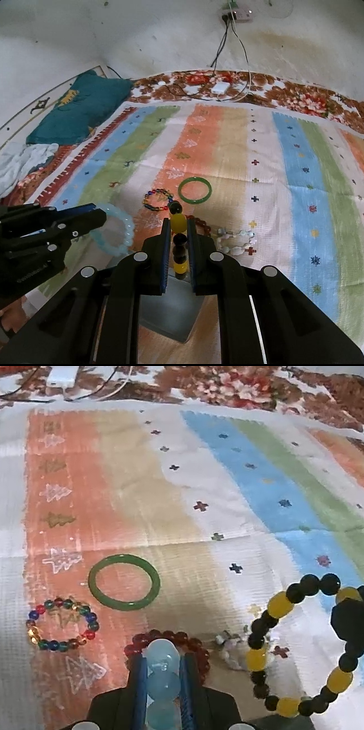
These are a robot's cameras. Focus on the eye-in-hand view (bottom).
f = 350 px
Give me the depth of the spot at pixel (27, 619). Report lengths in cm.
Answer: 30 cm or so.
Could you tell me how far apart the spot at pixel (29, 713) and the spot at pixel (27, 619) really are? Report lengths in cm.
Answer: approx 9 cm
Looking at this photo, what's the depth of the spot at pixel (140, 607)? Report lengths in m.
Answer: Its depth is about 0.34 m.
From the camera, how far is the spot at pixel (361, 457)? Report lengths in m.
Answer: Approximately 0.83 m.
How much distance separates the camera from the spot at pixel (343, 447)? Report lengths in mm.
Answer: Looks like 843 mm.
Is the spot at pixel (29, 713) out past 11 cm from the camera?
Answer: Yep.
